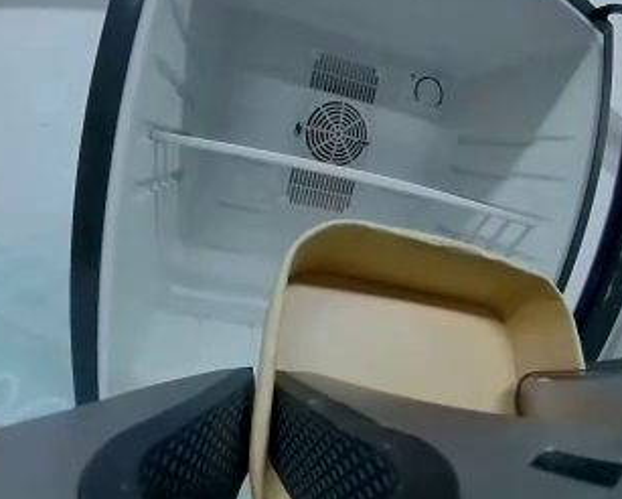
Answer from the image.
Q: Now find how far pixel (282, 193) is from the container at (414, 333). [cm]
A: 26.9 centimetres.
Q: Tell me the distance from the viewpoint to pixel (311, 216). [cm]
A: 40.3 centimetres.
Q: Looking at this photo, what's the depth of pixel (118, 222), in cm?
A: 16.0 centimetres.
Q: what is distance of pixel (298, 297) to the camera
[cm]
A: 14.0 centimetres.
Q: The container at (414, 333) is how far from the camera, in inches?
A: 6.2 inches.
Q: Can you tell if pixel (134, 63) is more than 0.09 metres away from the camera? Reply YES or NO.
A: YES.
